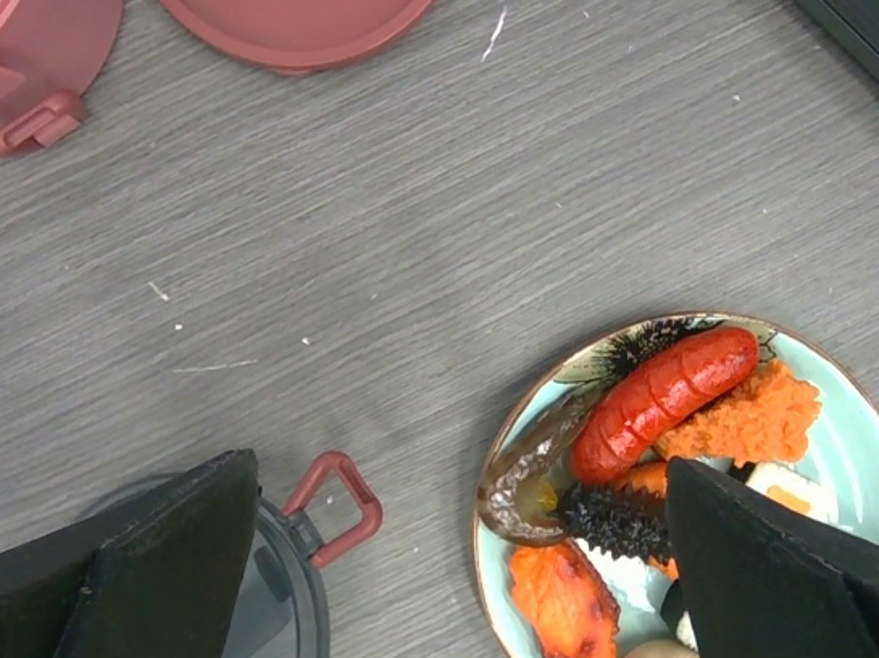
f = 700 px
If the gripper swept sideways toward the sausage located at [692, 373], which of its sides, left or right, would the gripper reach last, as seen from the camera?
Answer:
Right
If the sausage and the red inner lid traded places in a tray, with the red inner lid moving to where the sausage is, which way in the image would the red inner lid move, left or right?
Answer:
Right
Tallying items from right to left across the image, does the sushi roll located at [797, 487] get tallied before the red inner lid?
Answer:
Yes
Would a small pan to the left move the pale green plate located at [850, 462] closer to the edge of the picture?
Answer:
Yes
